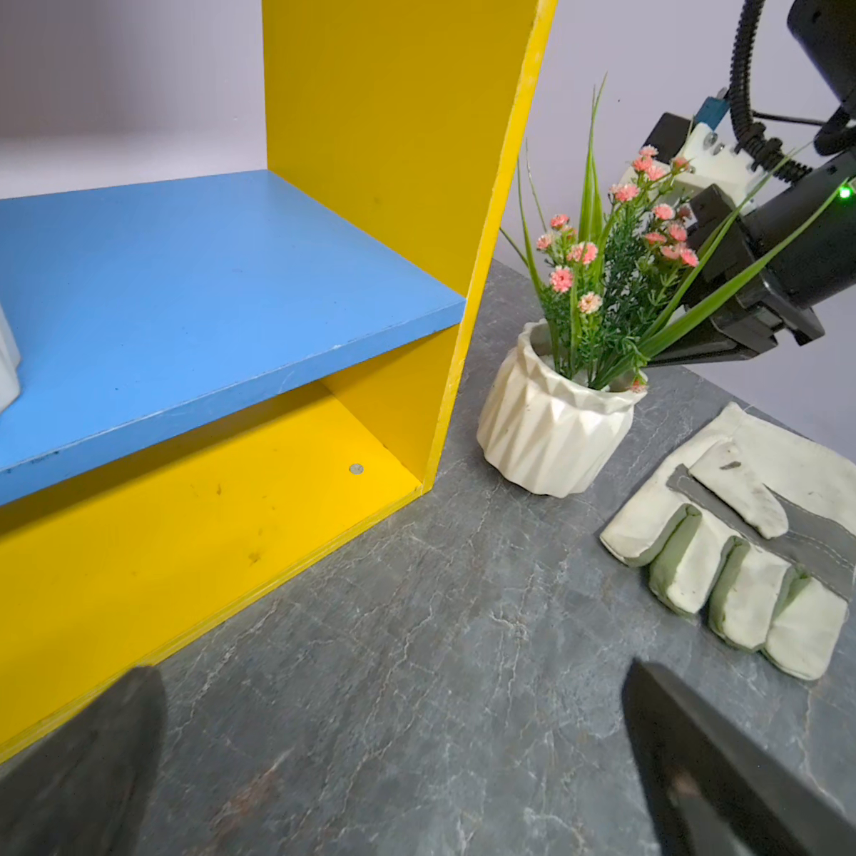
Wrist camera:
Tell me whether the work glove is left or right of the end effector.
right
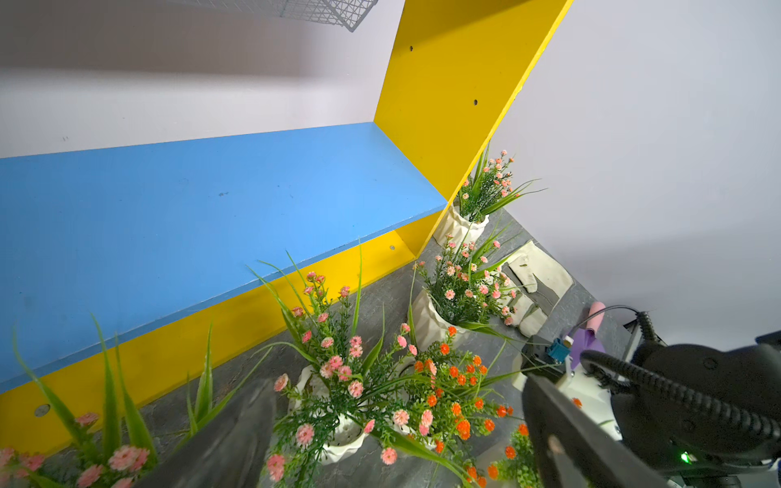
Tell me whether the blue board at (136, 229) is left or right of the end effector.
left
